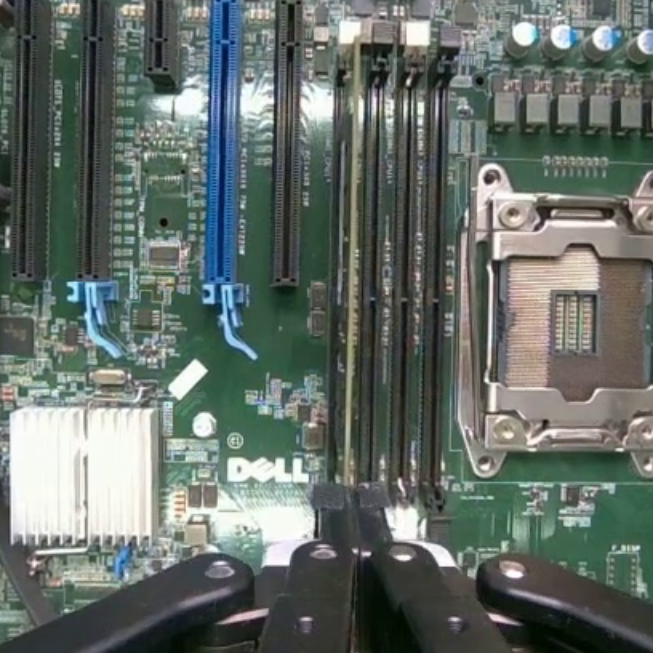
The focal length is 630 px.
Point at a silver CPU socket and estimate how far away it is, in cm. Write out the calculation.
Location: (573, 280)
Endpoints: (571, 449), (574, 195)
Apparent size = √((574 − 571)² + (449 − 195)²) = 254 px
Physical size ≈ 8.3 cm
Distance from the camera = focal length × physical size / apparent size = 630 × 8.3 / 254 = 20.6 cm
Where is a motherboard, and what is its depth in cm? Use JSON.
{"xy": [343, 165], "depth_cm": 20.1}
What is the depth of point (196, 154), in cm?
20.5
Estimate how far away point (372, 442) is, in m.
0.20
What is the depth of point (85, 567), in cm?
20.3
